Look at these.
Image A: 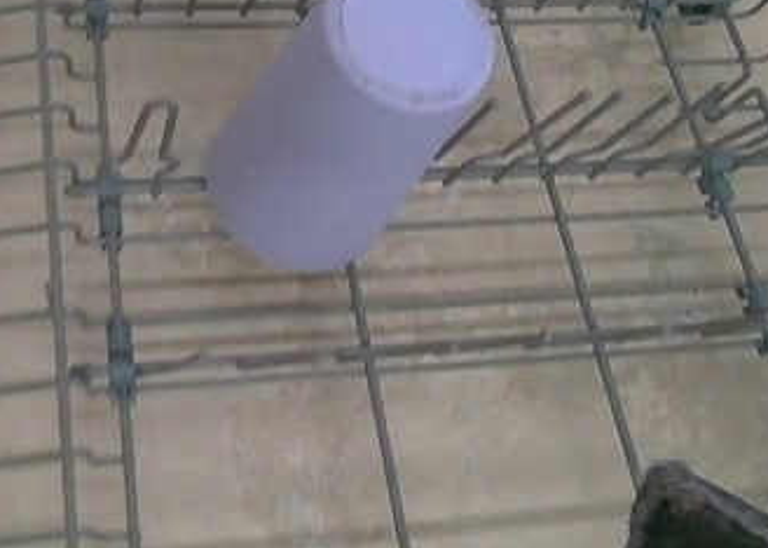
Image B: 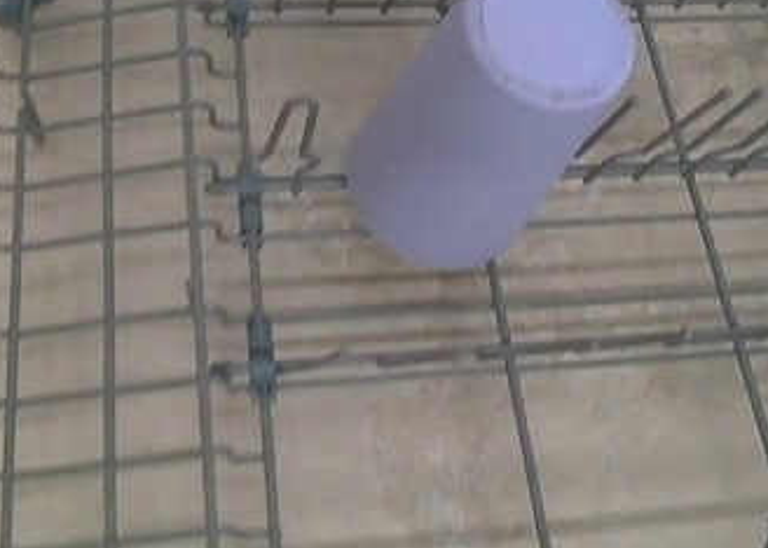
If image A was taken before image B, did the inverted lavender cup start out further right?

No.

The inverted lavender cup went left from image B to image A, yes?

Yes.

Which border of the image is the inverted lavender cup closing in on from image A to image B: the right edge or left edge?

Right edge.

